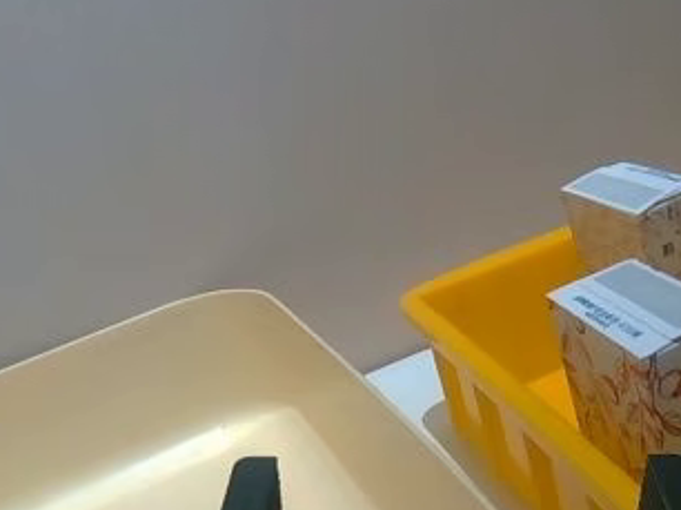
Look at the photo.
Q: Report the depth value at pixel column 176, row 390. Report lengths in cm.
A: Close to 47.2 centimeters.
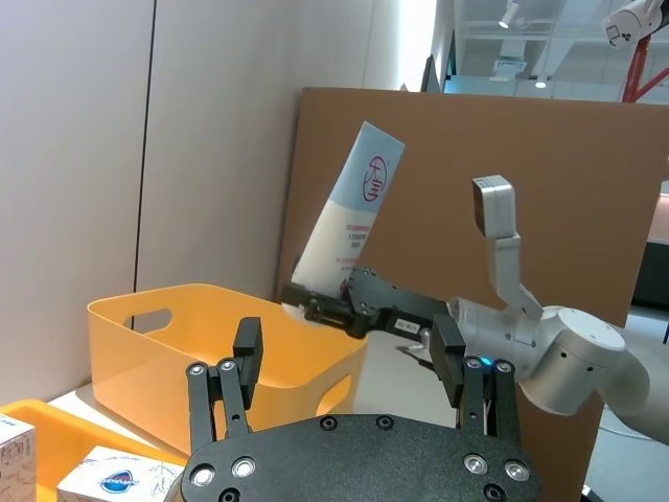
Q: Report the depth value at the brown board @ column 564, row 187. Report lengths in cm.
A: Close to 76.2 centimeters.
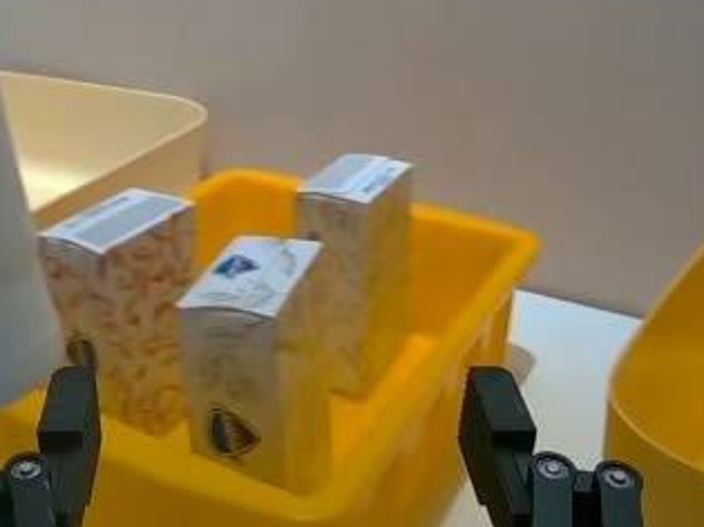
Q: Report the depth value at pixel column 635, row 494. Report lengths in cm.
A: Close to 15.3 centimeters.
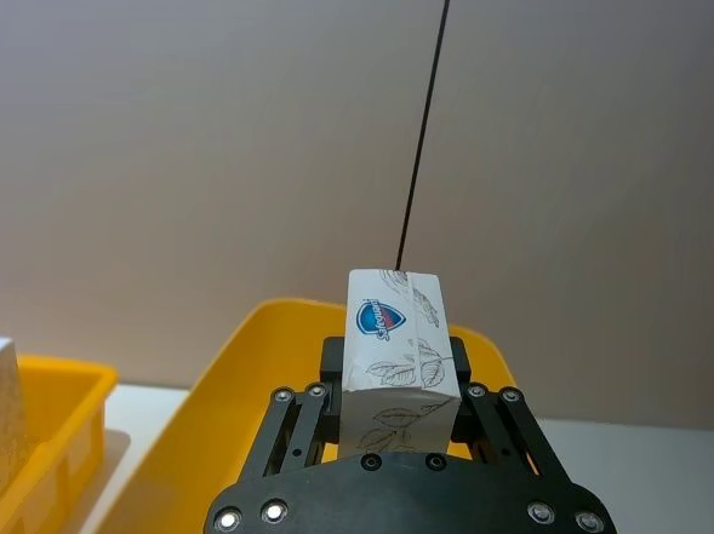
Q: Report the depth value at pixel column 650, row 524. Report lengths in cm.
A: Close to 40.3 centimeters.
